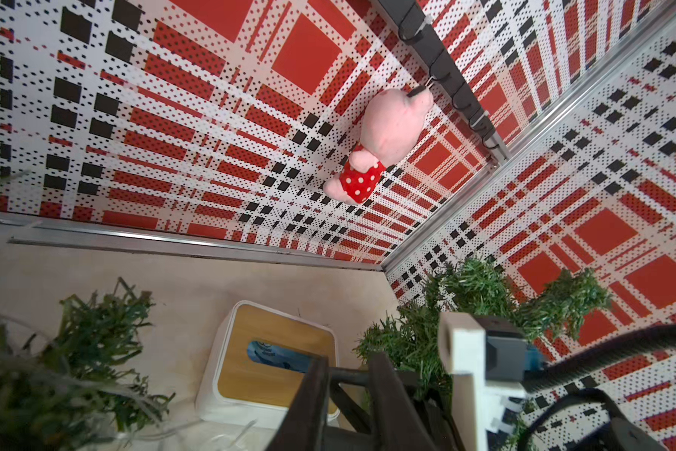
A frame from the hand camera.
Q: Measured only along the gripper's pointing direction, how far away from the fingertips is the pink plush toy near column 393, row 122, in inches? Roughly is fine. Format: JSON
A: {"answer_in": 12}
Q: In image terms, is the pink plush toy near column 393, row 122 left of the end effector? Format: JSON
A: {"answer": false}
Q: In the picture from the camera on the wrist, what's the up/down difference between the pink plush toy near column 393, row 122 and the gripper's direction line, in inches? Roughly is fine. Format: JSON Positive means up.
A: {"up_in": 2}
